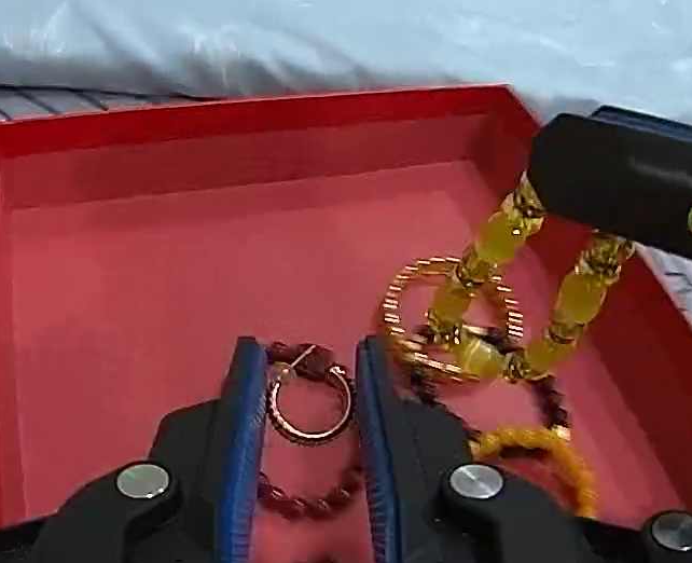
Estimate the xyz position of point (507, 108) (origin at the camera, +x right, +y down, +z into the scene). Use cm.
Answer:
(7.9, -8.2, 30.8)

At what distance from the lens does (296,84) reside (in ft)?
1.03

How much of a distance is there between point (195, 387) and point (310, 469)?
5.0cm

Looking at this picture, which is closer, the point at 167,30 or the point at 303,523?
the point at 303,523

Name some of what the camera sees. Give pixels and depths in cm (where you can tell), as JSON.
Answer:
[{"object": "gold hoop earring", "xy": [310, 407]}, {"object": "dark red bead bracelet", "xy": [308, 502]}, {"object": "red tray", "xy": [114, 302], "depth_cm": 24.6}]

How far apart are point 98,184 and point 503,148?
0.631 ft

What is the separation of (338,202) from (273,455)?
127 millimetres

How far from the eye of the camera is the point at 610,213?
0.325ft

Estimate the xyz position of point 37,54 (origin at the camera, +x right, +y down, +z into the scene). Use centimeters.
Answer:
(-15.2, -10.8, 28.7)

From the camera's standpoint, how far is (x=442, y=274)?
28.8 cm

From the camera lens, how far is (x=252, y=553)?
0.653ft

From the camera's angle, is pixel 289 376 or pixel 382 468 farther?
pixel 289 376

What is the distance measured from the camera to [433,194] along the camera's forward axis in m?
0.32

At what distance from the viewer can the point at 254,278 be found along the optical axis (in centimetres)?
26.7

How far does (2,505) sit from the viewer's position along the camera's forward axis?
164 mm

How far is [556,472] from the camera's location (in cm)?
23.3

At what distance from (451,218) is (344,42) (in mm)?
109

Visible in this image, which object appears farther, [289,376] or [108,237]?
[108,237]
